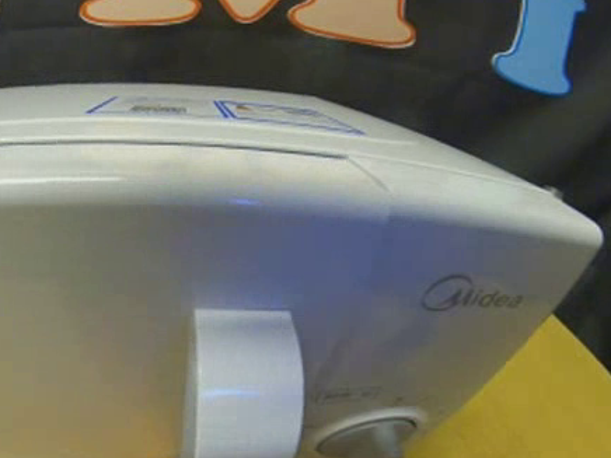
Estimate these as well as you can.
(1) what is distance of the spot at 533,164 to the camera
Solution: 59.2 cm.
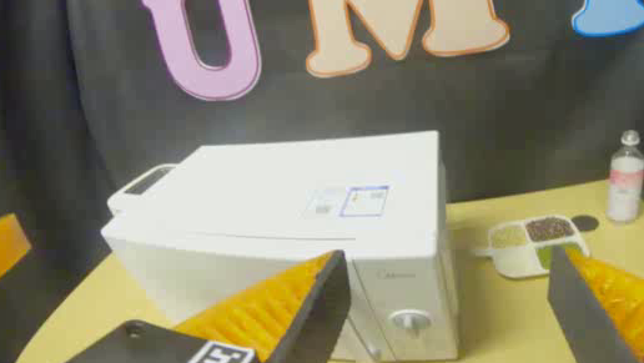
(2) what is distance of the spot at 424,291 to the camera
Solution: 36.6 cm.
